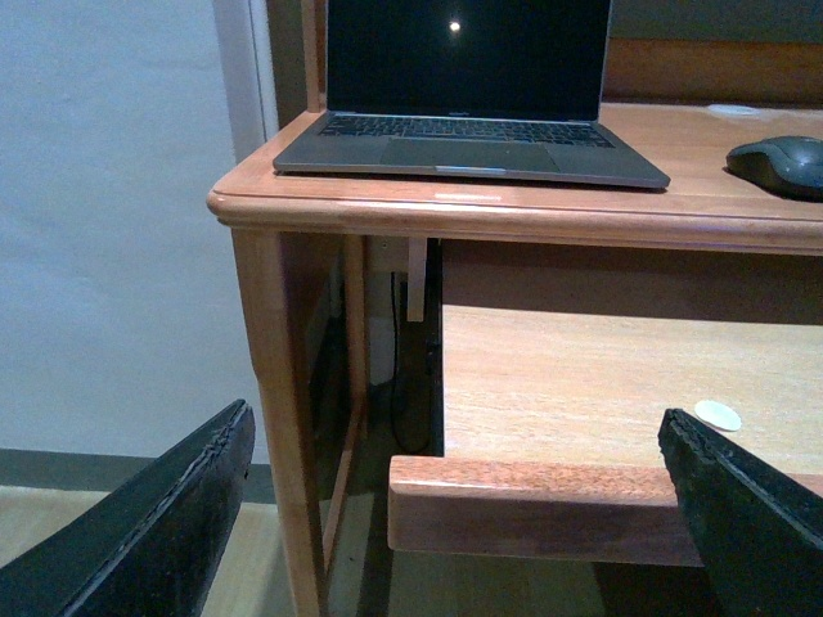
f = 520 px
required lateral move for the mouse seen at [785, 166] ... right
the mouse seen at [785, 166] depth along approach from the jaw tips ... 30.6 centimetres
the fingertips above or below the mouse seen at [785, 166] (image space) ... below
